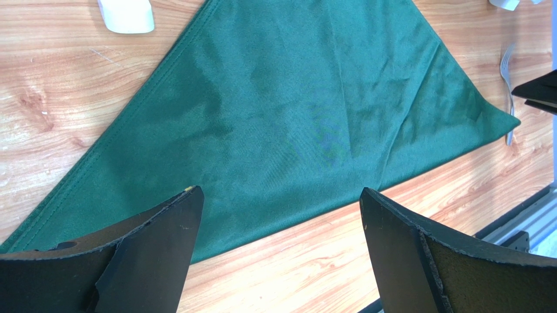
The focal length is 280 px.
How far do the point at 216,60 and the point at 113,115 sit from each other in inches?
3.54

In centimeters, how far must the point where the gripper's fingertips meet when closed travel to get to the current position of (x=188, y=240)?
5.1

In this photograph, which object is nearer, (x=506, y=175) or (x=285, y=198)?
(x=285, y=198)

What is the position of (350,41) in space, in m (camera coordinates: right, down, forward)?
(0.073, -0.124, 0.299)

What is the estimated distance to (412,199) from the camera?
1.209ft

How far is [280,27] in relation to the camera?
0.851ft

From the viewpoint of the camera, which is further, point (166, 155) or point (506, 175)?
point (506, 175)

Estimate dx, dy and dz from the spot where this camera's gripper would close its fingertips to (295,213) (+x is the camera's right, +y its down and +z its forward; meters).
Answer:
(0.013, 0.035, 0.132)

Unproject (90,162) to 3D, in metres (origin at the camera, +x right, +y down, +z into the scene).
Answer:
(-0.135, 0.003, 0.197)

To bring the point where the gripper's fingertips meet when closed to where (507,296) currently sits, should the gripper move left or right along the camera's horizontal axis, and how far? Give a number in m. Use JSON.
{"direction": "right", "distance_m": 0.043}

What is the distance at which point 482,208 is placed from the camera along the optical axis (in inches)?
17.88

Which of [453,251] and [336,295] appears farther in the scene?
[336,295]

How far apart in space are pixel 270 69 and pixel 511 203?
0.512 metres

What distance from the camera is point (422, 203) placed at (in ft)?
1.244

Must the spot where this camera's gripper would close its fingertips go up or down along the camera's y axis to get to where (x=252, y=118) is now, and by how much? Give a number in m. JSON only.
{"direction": "up", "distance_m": 0.055}

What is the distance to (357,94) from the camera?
12.17 inches

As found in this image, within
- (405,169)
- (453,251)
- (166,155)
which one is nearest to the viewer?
(453,251)

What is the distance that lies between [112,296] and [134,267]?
0.44 inches

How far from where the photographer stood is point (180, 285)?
119mm

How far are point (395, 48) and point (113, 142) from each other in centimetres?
30.9

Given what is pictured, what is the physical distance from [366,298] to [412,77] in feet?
0.908

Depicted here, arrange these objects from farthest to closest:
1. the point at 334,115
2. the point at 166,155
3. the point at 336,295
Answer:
1. the point at 336,295
2. the point at 334,115
3. the point at 166,155

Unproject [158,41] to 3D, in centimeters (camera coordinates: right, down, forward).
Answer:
(-9.4, -8.9, 21.4)

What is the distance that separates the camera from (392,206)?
11.3cm

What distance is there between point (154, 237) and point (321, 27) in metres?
0.257

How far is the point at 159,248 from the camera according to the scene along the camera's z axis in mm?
97

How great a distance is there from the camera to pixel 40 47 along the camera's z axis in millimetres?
181
